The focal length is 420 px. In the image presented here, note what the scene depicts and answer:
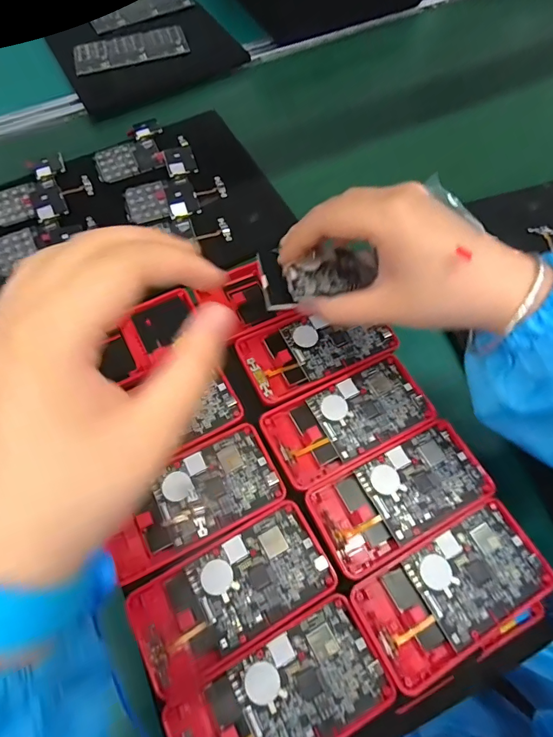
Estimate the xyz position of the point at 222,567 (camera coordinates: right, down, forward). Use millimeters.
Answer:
(-35, 127, 269)

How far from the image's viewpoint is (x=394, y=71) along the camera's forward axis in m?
0.818

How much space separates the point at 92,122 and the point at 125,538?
60.5 centimetres

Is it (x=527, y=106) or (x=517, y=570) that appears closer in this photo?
(x=517, y=570)

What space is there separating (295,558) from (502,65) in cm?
115.2

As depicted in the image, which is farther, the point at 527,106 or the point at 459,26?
the point at 527,106

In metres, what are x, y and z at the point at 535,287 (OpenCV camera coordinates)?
(0.136, -0.042, 0.222)

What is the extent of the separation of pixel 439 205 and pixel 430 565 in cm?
21.5

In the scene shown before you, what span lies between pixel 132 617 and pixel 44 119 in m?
0.670

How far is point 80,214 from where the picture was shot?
19.70 inches

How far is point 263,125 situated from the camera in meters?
0.883

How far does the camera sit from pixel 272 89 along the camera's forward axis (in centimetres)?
82.7

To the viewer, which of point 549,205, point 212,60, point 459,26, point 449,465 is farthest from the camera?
point 459,26

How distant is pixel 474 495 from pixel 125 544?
0.238 metres

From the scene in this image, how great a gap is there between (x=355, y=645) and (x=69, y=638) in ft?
0.553

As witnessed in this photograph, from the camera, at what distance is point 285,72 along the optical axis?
0.809 metres

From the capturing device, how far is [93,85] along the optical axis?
0.605 meters

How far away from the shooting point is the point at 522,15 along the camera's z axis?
2.847 feet

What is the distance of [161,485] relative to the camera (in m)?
0.294

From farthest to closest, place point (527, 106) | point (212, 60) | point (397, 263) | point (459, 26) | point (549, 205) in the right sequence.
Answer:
point (527, 106)
point (459, 26)
point (212, 60)
point (549, 205)
point (397, 263)

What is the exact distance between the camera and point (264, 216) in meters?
0.485

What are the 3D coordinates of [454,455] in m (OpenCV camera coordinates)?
(0.128, 0.063, 0.304)
